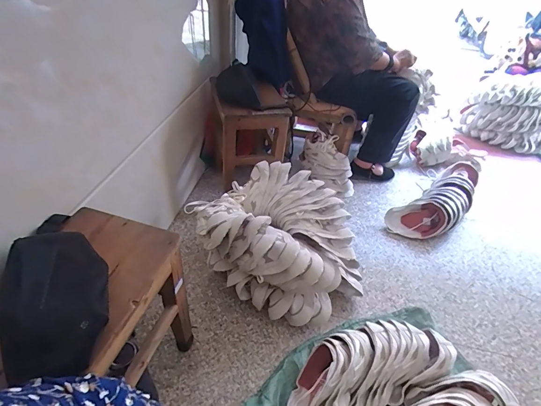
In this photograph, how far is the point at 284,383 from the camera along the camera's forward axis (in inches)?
33.90

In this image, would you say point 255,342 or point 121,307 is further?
point 255,342

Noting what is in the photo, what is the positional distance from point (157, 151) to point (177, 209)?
0.979ft

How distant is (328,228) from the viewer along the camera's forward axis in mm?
1043

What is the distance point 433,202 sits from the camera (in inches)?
56.54

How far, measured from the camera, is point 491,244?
1.446 metres

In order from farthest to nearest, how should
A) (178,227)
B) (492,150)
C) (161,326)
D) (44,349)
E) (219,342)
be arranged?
(492,150) → (178,227) → (219,342) → (161,326) → (44,349)

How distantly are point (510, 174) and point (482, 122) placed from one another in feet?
1.885

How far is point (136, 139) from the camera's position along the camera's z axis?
111.9cm

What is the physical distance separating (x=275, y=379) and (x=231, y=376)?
13.0cm

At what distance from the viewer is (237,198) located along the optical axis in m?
1.136

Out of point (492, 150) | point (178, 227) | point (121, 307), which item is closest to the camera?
point (121, 307)

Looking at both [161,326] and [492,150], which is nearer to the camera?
[161,326]

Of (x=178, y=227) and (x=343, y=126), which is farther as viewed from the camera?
(x=343, y=126)

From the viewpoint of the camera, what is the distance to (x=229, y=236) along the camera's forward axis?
3.037 ft

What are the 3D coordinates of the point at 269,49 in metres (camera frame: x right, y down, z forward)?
(-0.006, -0.794, 1.709)

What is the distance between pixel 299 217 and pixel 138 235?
51.8 cm

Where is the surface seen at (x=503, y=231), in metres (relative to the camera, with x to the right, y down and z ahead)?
(1.078, 0.133, 1.531)

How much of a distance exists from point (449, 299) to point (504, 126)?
1.691m

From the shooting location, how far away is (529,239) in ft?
4.922

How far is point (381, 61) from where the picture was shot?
155.6 centimetres

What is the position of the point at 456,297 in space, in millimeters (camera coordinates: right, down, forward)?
(668, 338, 1184)

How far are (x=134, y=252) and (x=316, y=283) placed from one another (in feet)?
1.598
